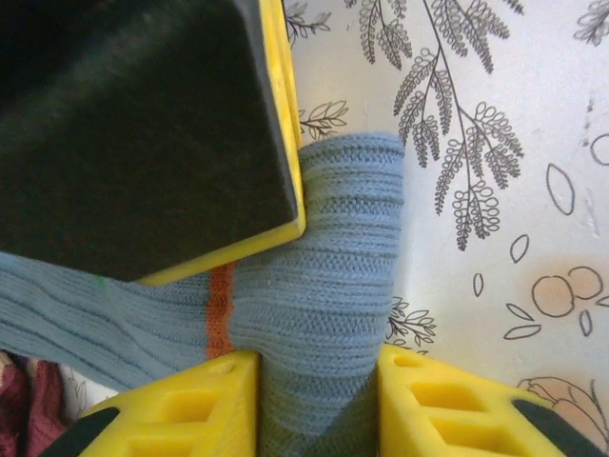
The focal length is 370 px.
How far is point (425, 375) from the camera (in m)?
0.07
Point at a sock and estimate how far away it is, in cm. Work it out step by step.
Location: (45, 426)
Opposite edges: (30, 407), (61, 408)
Size in the image = sqrt((61 - 30)^2 + (408 - 407)^2) = 31 px
Real size: about 1.2 cm
Depth = focal length * real size / size in the image = 370 * 1.2 / 31 = 14.3 cm
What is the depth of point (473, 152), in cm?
8.7
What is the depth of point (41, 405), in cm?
14.3
